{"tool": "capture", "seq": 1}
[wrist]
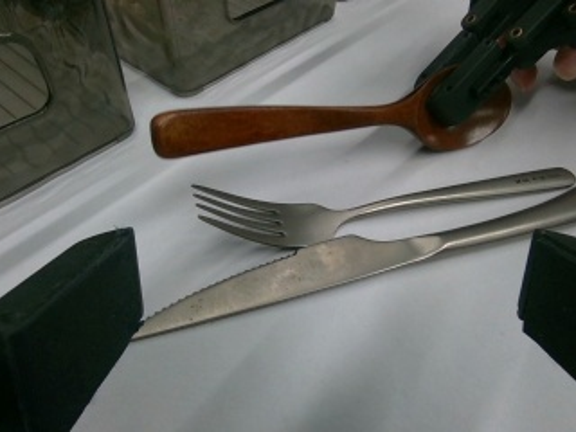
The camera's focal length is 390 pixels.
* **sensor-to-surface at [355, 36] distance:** 28.2 centimetres
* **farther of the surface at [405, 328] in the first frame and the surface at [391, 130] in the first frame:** the surface at [391, 130] in the first frame
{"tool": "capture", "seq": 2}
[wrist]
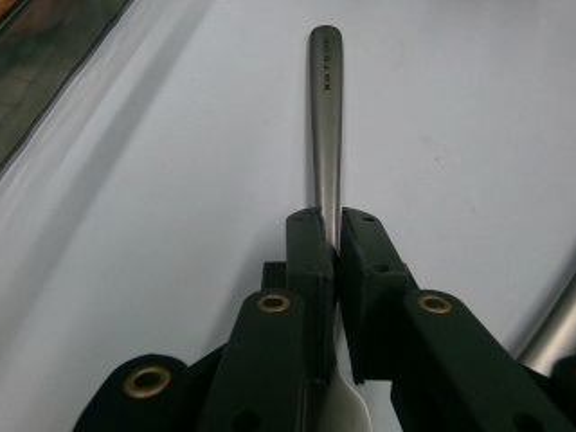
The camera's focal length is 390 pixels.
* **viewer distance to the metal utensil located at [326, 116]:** 14.2 centimetres
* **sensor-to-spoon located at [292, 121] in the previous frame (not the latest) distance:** 15.9 centimetres
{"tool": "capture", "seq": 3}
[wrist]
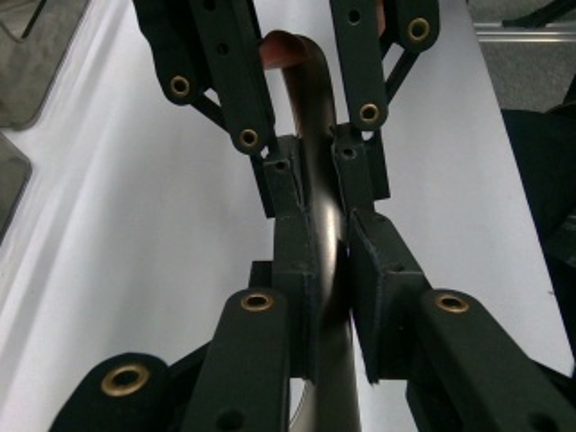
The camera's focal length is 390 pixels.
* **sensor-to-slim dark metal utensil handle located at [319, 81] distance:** 12.2 centimetres
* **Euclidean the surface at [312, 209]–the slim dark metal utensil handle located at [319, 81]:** 4.4 centimetres
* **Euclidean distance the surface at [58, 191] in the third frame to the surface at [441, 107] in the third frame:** 22.1 centimetres
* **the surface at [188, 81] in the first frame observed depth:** 21.5 centimetres
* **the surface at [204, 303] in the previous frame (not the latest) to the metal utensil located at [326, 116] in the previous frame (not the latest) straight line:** 7.8 centimetres
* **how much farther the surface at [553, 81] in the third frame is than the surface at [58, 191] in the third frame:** 91.5 centimetres
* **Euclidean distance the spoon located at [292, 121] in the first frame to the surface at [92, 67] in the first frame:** 8.7 centimetres
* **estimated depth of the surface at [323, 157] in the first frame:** 20.1 centimetres
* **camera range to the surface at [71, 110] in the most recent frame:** 24.3 centimetres
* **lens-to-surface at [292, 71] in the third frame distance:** 12.5 centimetres
